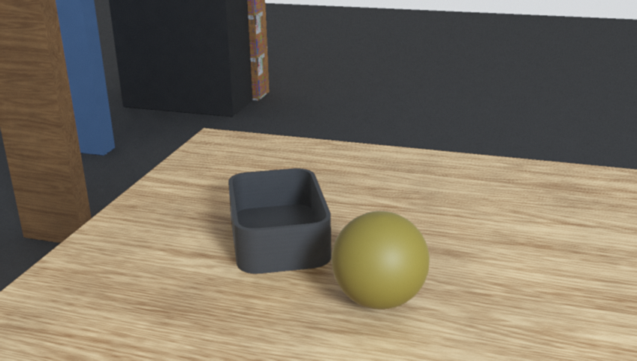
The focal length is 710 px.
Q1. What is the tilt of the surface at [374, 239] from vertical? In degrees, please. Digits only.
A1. 54

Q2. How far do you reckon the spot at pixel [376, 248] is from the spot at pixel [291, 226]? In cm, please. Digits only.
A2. 8.1

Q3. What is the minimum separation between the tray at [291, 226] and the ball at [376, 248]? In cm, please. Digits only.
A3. 2.5

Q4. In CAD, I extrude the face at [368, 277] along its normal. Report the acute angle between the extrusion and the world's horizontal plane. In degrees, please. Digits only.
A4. 12

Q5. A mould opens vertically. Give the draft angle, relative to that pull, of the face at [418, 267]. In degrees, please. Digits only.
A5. 13

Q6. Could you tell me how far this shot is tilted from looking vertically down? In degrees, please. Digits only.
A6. 65

